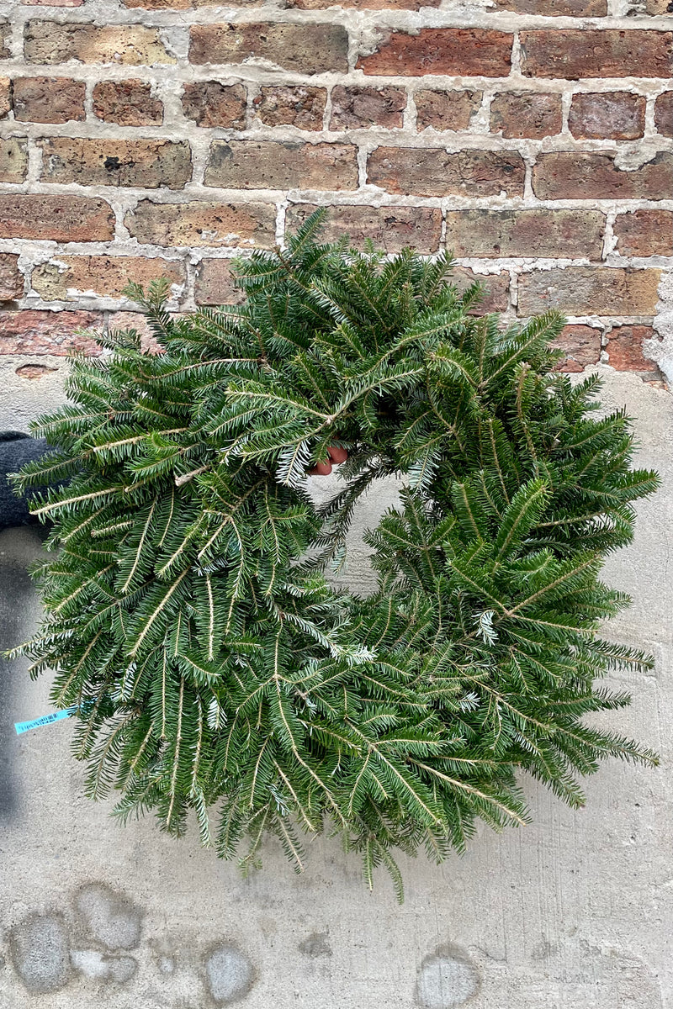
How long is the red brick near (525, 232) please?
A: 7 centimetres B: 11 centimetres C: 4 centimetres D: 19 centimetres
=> D
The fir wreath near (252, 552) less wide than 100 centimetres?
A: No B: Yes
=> B
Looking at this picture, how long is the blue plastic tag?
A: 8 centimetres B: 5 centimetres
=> A
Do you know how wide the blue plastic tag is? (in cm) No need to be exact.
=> 1 centimetre.
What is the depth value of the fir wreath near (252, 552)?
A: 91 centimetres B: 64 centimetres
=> A
